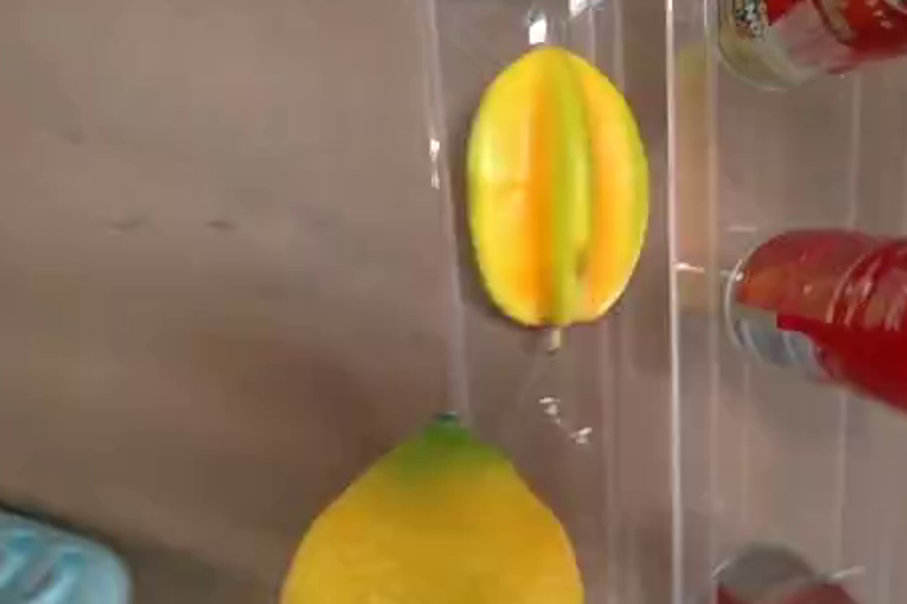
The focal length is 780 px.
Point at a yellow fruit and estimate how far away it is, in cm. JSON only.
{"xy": [556, 169], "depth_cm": 27.7}
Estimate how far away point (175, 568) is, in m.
0.344
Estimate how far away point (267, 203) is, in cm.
31.7
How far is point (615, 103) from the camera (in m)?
0.289
